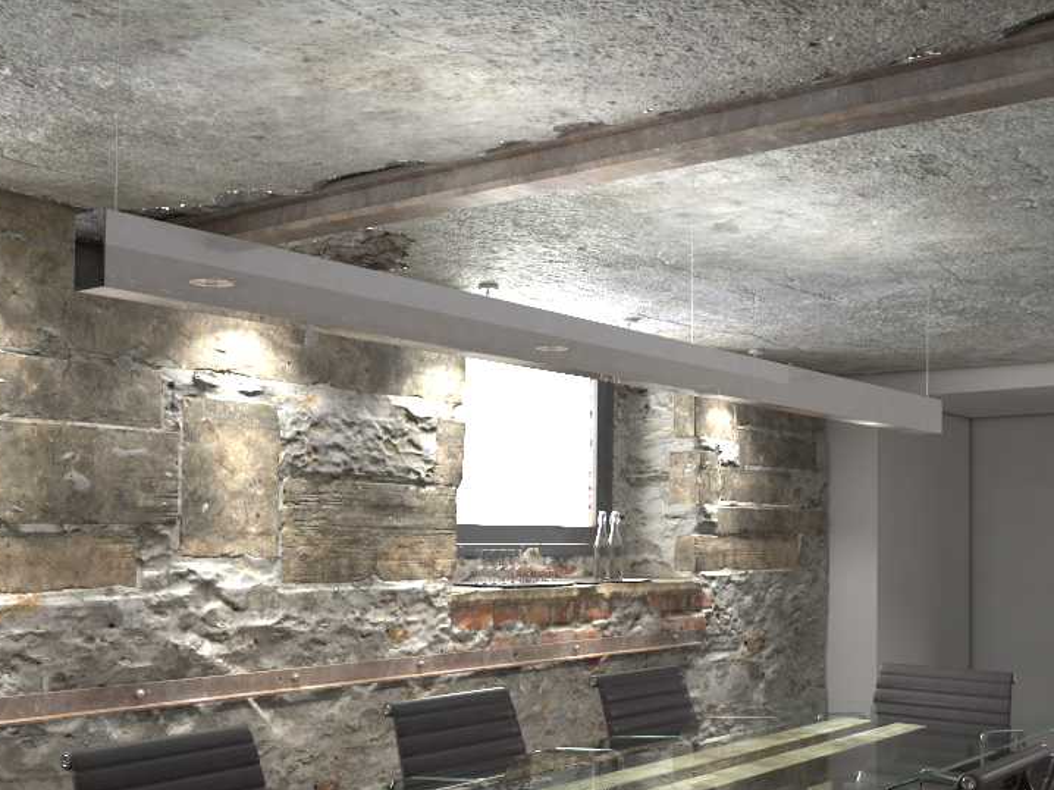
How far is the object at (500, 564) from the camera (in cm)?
507.8
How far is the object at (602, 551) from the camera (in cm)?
554.5
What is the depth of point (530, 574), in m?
5.22
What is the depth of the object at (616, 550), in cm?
561.9
